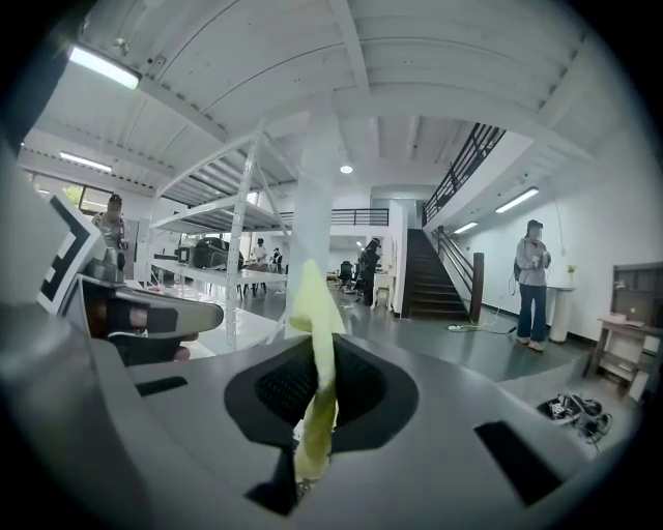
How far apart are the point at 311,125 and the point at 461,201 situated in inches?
135.85

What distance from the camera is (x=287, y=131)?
1438 mm

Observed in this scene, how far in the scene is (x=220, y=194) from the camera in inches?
56.97

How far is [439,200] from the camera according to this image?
13.544 feet

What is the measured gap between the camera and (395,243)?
3.372 m

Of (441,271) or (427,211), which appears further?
(427,211)

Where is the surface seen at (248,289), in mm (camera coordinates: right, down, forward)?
(-2026, 770, 3598)

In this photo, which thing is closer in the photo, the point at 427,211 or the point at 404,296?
the point at 404,296

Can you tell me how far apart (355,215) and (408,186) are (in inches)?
94.75

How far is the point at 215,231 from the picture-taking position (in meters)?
1.459

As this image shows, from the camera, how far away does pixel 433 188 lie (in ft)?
16.199

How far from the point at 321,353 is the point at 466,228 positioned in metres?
5.342

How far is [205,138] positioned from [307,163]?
170.2cm

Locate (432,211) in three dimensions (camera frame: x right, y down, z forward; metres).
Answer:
(3.585, -1.632, 4.743)

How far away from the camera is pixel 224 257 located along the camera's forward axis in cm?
104.5

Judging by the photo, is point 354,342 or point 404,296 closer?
point 354,342

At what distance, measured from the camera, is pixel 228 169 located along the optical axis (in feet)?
3.340
